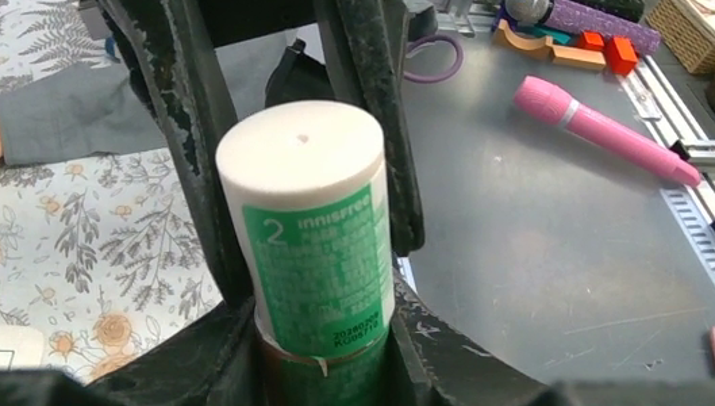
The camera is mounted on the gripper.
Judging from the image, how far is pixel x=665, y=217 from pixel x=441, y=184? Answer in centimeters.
26.7
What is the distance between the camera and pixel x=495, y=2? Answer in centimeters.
85.8
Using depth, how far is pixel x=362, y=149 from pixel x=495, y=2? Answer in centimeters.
84.7
